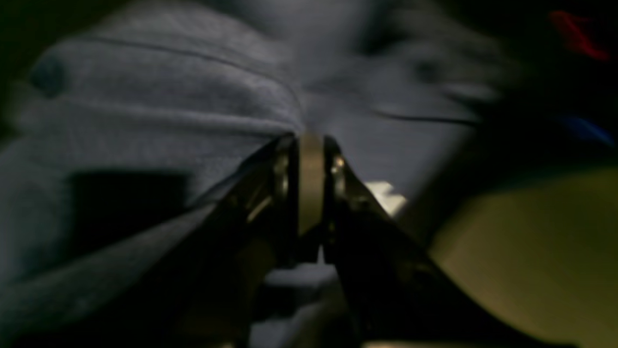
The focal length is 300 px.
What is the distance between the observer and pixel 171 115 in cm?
16.3

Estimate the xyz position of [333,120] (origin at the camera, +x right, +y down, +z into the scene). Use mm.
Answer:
(16, -36, 201)

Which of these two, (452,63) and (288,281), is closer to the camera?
(288,281)

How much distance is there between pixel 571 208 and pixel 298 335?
0.766 feet

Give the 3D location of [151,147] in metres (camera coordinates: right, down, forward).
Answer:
(-0.085, -0.014, 0.159)

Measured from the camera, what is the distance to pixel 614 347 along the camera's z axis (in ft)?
0.713

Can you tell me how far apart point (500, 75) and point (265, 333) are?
26.7 cm

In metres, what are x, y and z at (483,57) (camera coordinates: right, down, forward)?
(0.145, -0.097, 0.248)

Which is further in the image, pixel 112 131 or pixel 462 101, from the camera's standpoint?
pixel 462 101

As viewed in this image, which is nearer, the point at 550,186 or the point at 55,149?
the point at 55,149

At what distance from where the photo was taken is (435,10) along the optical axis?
0.795ft

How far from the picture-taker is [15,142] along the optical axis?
0.145 metres

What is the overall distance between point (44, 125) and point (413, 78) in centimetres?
23.2

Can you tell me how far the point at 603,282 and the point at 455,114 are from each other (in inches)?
6.86

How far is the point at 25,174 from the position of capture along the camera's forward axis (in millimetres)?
141

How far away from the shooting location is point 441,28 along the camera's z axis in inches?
9.49

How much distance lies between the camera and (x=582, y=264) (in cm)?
22.4

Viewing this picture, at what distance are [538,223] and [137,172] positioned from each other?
0.886ft

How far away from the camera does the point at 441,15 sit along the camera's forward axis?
24.4 cm

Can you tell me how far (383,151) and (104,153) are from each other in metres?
0.166

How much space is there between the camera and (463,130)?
0.228 m
